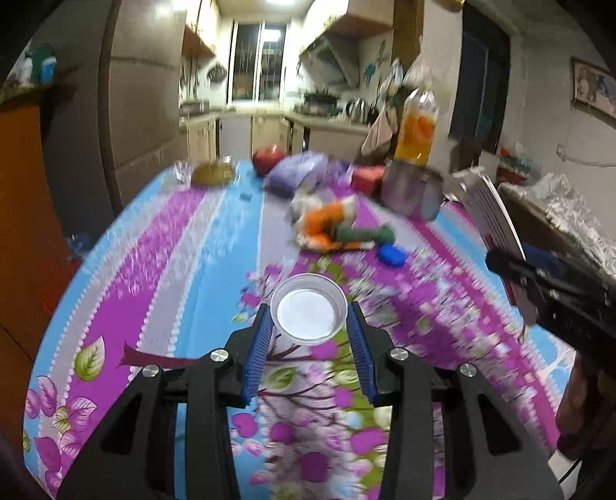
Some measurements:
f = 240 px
depth at the surface at (x=394, y=375): 67mm.
measured depth of the surface at (x=384, y=404): 62mm.
the surface at (x=412, y=90) depth estimate: 1089mm.
the surface at (x=380, y=366) z-depth: 71mm.
depth to the surface at (x=260, y=117): 2482mm.
camera range to the surface at (x=246, y=321): 203mm.
